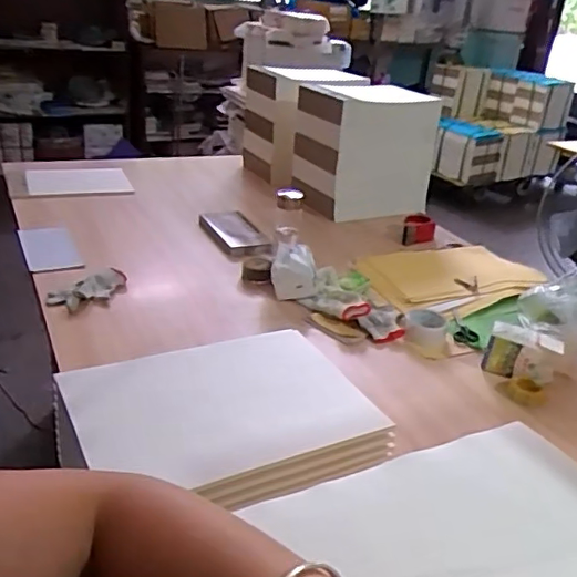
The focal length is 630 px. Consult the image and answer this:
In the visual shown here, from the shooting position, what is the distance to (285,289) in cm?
141.3

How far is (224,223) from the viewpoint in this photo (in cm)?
180.2

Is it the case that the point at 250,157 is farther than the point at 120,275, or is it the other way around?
the point at 250,157

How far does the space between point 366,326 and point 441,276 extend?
359mm

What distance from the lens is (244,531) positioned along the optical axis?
335mm

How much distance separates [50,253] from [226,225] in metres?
0.490

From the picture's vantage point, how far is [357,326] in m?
1.314

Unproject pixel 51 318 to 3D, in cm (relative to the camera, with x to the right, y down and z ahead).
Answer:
(-49.1, 6.2, 130.3)

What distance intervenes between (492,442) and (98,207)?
1600mm

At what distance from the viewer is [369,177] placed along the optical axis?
1.909 metres

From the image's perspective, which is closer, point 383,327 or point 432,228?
point 383,327

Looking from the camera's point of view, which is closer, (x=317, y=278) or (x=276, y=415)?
(x=276, y=415)

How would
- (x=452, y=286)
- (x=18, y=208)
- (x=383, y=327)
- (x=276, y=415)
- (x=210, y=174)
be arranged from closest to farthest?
(x=276, y=415) → (x=383, y=327) → (x=452, y=286) → (x=18, y=208) → (x=210, y=174)

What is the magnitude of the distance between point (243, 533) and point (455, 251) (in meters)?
1.471

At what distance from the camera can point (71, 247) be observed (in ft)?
5.274

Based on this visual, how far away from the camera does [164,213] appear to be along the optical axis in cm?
190.3

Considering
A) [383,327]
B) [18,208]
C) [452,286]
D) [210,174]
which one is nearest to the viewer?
[383,327]

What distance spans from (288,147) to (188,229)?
1.664 feet

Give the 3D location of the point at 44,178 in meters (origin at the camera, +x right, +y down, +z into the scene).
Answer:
(-0.767, -0.345, 1.979)

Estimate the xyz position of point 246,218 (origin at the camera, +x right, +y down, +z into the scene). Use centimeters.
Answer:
(-12.3, -20.5, 184.1)

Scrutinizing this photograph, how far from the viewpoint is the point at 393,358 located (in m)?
1.235

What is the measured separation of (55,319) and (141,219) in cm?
62.2

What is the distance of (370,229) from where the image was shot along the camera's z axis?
5.998ft
